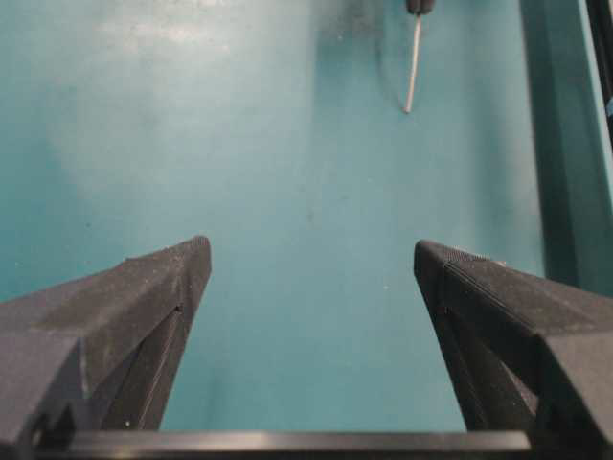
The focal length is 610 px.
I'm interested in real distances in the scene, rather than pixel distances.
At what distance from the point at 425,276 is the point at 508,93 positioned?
17.6 centimetres

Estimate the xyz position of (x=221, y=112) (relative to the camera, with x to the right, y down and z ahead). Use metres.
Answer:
(-0.035, -0.054, 0.289)

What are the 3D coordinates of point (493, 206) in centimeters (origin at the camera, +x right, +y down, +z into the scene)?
(8.7, -0.9, 26.9)

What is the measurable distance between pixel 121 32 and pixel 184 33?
32 mm

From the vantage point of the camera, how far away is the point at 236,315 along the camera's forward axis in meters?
0.244

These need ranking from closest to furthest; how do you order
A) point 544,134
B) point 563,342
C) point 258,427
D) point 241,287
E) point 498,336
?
1. point 563,342
2. point 498,336
3. point 258,427
4. point 241,287
5. point 544,134

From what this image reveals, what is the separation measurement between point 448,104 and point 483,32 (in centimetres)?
5.3

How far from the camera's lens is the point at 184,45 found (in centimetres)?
30.7

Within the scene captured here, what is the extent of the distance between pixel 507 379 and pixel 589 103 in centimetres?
21.4

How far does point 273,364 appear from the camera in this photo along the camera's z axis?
0.235 meters

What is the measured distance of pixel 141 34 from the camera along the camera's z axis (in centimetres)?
31.0

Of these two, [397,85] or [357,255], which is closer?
[357,255]

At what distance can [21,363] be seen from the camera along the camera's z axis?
8.9cm

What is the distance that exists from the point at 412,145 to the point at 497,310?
0.180m

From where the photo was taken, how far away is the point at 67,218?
26.2cm

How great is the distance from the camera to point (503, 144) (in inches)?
11.19

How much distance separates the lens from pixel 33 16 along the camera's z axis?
1.032 ft

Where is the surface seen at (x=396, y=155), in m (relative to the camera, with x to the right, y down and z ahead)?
(0.046, -0.032, 0.280)

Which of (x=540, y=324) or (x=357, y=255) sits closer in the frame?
(x=540, y=324)

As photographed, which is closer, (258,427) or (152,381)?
(152,381)

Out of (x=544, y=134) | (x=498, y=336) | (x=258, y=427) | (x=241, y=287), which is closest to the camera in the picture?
(x=498, y=336)

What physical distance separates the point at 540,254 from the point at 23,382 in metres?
0.223

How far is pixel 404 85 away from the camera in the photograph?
299 millimetres
